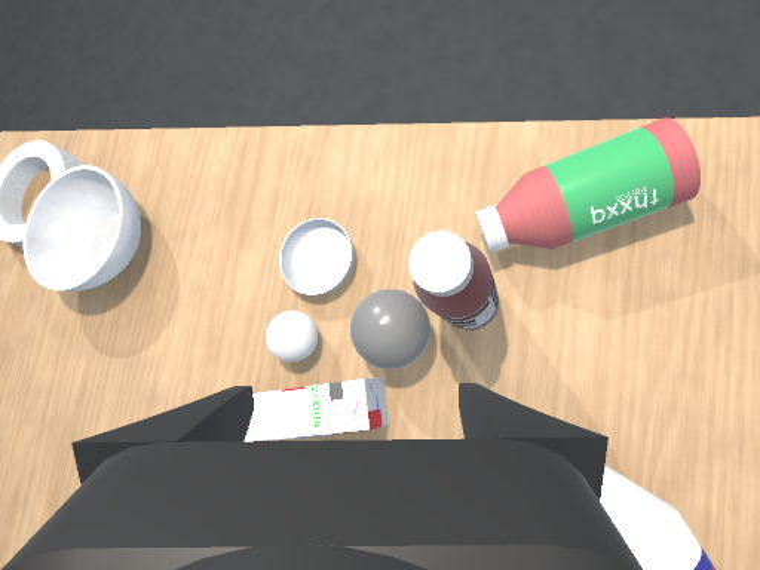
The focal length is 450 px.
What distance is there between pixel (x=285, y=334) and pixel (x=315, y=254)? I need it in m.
0.078

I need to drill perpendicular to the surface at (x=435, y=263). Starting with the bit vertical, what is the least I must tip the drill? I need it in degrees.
0

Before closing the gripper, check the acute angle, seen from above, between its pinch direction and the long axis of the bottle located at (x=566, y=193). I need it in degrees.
16

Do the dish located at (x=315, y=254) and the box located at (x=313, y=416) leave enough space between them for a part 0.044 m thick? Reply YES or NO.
YES

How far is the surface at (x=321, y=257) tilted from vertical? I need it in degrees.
90

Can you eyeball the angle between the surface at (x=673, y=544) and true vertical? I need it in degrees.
52

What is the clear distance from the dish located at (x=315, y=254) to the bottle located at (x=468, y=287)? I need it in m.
0.072

